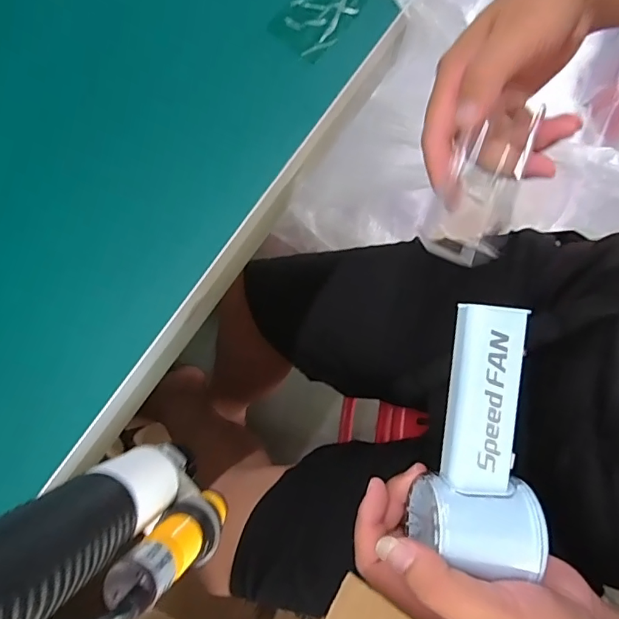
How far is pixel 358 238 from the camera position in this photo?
70.4cm

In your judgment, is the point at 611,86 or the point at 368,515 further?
the point at 611,86

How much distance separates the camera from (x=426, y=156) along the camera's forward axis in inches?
11.99

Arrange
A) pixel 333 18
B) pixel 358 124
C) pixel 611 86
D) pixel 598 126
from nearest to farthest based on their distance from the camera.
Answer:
1. pixel 333 18
2. pixel 358 124
3. pixel 611 86
4. pixel 598 126

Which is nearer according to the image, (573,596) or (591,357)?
(573,596)

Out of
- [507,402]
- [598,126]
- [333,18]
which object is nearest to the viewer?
[507,402]

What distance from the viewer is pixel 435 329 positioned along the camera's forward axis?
17.69 inches

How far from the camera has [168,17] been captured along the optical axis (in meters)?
0.49

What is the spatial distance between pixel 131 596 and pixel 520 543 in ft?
0.65

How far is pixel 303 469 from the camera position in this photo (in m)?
0.51

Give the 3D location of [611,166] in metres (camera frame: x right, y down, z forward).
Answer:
(0.266, -0.126, 0.426)

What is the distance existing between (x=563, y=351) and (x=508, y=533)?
0.15 metres

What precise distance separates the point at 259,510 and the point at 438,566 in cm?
26.0

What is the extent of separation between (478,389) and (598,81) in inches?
25.53

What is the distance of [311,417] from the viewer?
41.37 inches

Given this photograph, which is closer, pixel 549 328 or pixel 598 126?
pixel 549 328

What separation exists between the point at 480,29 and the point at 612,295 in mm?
197

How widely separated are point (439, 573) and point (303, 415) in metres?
0.83

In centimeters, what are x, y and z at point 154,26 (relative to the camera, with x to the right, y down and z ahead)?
(-16.1, -29.3, 50.1)

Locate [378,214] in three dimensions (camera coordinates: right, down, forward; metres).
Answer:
(0.099, -0.136, 0.696)

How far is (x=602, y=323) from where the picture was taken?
33.0 cm

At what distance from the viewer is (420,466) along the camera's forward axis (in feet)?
0.94

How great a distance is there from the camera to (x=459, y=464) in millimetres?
254
